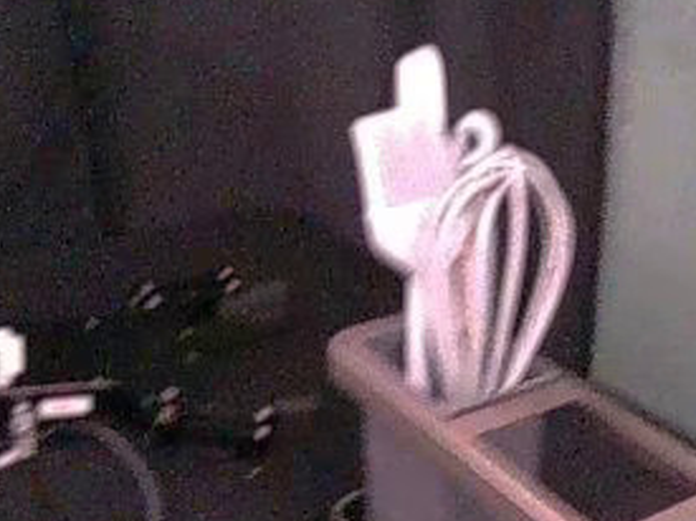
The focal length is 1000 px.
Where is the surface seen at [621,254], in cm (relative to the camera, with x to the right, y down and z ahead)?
(28.3, -0.6, 101.7)

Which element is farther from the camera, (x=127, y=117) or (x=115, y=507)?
(x=127, y=117)

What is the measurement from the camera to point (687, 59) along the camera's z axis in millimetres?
895

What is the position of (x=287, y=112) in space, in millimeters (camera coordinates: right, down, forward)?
(-54, -135, 943)

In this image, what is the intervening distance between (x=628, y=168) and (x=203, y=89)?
415 mm

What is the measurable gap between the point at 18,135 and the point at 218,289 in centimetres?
39.7

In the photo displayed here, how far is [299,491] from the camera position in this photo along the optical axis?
0.557 metres

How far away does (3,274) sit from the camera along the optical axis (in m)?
0.850

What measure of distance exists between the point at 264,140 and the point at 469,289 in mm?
620

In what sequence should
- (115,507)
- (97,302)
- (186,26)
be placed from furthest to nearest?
(186,26) → (97,302) → (115,507)

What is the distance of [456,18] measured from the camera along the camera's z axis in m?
0.948

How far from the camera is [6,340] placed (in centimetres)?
45.3

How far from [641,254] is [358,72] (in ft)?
1.098

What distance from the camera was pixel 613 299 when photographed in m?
1.040

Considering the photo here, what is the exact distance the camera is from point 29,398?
0.443 metres

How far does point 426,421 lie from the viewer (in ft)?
1.058

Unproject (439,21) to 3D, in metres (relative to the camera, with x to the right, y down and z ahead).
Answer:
(0.087, -0.221, 0.949)

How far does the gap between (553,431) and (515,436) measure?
0.63 inches

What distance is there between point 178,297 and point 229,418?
79 mm

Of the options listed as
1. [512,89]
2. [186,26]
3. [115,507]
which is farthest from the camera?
[512,89]

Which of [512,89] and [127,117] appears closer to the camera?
[127,117]

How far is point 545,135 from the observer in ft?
3.209

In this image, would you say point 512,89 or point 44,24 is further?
point 512,89
